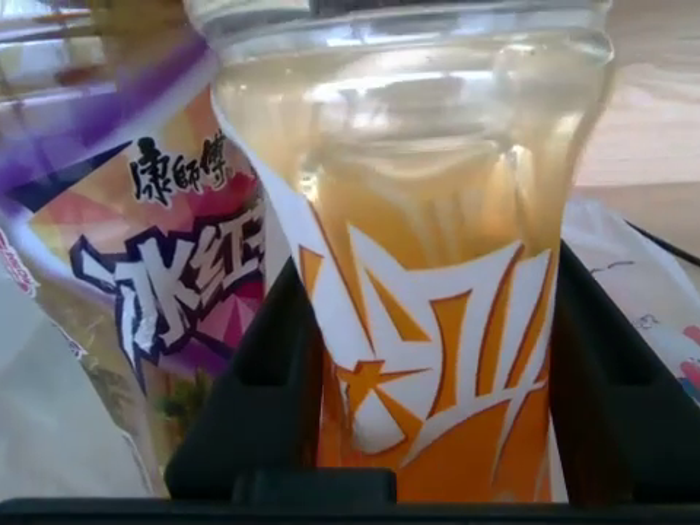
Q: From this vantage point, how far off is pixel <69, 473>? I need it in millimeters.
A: Approx. 158 mm.
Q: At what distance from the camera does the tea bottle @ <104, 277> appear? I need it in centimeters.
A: Approx. 9 cm.
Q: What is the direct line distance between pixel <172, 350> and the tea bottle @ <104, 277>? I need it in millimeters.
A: Approx. 21 mm.
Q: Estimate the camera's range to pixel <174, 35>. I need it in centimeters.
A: Approx. 9 cm.
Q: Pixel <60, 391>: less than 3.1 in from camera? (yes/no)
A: No.
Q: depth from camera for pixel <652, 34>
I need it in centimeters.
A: Approx. 34 cm.
